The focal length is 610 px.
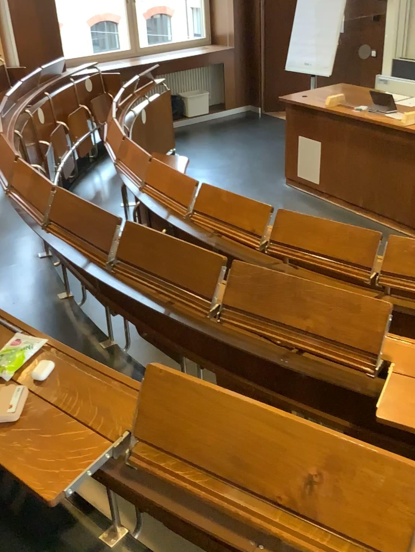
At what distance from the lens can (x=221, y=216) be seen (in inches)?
125

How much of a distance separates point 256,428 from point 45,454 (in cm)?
47

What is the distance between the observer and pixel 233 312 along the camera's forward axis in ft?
6.84

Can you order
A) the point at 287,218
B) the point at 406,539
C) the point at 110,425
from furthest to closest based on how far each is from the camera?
the point at 287,218, the point at 110,425, the point at 406,539

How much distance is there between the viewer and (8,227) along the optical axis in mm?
4754

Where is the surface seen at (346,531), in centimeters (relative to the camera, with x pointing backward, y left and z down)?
(-104, -24, 43)

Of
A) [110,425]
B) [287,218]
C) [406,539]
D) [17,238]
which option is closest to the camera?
[406,539]

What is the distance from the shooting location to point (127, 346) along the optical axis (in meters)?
3.37

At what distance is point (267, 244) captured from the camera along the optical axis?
116 inches

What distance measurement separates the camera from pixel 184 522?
130 centimetres

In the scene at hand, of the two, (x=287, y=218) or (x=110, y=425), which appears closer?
(x=110, y=425)

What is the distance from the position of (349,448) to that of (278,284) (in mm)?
969

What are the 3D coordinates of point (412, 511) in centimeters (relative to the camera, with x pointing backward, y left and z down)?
(-98, -32, 37)

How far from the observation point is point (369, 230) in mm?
2693

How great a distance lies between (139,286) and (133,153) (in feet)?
6.00

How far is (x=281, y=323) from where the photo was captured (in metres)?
1.98

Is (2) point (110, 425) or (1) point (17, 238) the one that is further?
(1) point (17, 238)

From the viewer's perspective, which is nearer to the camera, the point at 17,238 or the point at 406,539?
the point at 406,539

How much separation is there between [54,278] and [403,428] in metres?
2.85

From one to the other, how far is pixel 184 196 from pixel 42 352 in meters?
1.99

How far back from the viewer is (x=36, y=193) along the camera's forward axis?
3.01m

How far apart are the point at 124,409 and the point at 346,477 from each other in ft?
1.78

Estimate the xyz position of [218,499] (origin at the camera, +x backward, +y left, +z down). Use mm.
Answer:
(-1165, -22, 426)
